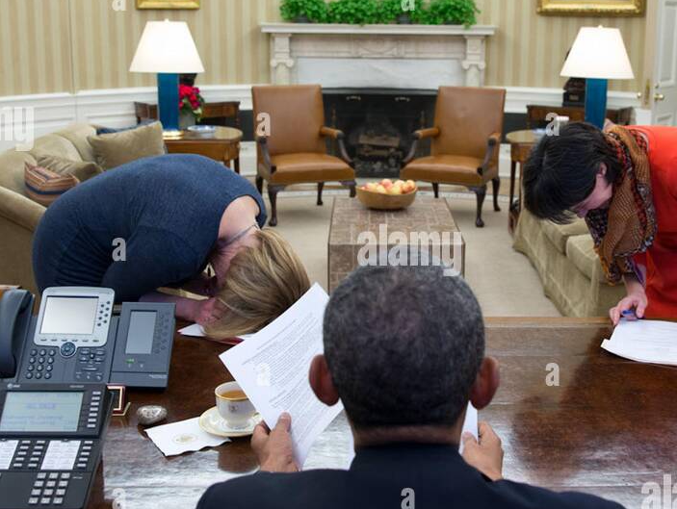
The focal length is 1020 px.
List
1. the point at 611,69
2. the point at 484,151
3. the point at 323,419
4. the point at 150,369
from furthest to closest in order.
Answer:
the point at 484,151
the point at 611,69
the point at 150,369
the point at 323,419

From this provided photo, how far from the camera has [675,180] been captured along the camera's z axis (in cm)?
305

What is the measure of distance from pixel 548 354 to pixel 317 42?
8064mm

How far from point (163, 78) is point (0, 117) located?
7.31 feet

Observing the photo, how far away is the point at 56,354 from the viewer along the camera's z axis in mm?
2280

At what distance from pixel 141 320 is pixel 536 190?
1151mm

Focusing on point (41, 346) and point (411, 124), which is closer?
point (41, 346)

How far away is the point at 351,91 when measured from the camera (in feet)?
34.4

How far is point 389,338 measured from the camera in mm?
1356

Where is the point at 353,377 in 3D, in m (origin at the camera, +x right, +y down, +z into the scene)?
(0.02, 0.17, 1.37)

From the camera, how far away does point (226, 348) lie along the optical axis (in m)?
2.82

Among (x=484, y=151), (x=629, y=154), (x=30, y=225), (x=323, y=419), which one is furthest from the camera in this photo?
(x=484, y=151)

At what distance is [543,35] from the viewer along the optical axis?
1024 cm

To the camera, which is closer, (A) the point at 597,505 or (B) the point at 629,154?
(A) the point at 597,505

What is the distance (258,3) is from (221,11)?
0.38 meters

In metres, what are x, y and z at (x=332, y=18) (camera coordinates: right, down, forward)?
(-0.05, -2.34, 10.24)

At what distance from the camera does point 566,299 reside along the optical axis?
590 cm

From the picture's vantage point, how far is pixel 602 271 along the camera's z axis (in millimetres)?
5111

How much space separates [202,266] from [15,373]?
76 centimetres

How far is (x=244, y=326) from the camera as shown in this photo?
8.41 ft

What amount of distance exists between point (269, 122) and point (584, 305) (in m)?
4.34

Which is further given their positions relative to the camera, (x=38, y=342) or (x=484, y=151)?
(x=484, y=151)

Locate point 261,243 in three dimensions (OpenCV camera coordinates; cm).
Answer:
(-19, -3, 257)
